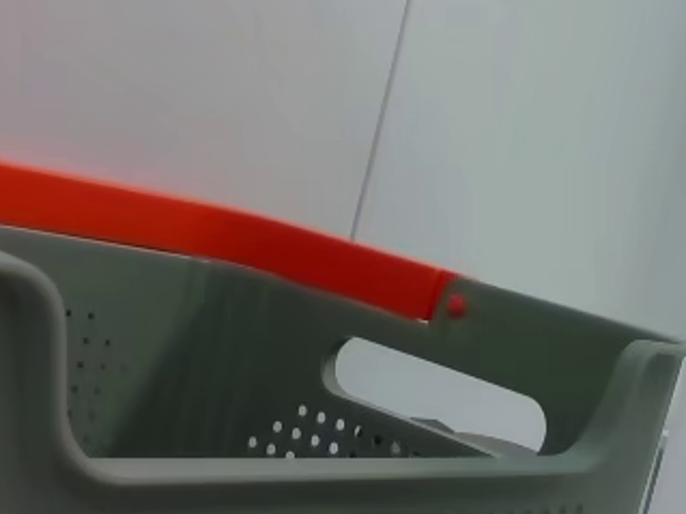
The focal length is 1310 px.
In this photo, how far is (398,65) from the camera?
65.7 cm

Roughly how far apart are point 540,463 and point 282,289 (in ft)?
0.773

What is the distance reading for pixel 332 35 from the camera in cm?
62.0

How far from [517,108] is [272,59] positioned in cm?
18.8

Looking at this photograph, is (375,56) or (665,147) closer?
(375,56)

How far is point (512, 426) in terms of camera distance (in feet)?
2.708

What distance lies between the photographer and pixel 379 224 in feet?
2.211

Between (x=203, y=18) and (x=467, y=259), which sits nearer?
(x=203, y=18)

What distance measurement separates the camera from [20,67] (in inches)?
20.20

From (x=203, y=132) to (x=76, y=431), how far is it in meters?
0.138

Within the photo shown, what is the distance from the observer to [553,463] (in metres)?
0.356

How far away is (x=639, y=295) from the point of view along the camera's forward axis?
2.889 ft

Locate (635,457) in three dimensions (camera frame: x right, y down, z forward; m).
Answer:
(0.091, 0.063, 0.402)

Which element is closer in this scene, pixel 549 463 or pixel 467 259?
pixel 549 463

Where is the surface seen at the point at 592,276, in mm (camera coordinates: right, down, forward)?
(160, 12, 832)

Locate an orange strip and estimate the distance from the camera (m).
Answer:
[115,216], 0.547 m

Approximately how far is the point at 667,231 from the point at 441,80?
0.276 metres

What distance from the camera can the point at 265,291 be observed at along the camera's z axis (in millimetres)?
573
